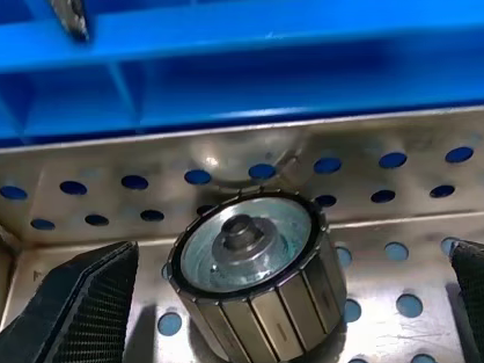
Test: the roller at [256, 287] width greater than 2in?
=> No.
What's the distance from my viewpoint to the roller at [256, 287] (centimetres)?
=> 8cm.
